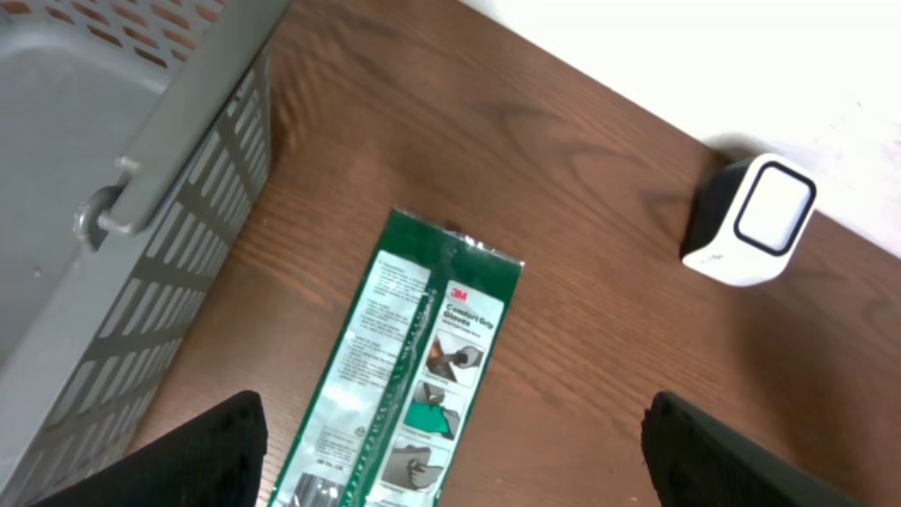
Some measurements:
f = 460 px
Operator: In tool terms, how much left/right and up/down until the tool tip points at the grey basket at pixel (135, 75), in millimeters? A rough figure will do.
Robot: left by 260 millimetres, up by 40 millimetres
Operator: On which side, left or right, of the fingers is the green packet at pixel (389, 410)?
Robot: left
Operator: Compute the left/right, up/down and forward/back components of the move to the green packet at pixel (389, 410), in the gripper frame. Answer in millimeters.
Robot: left by 55 millimetres, down by 224 millimetres, forward by 225 millimetres
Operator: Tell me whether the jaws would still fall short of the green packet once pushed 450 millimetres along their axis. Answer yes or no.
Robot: no
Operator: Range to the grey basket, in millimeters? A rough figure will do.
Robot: 371 millimetres
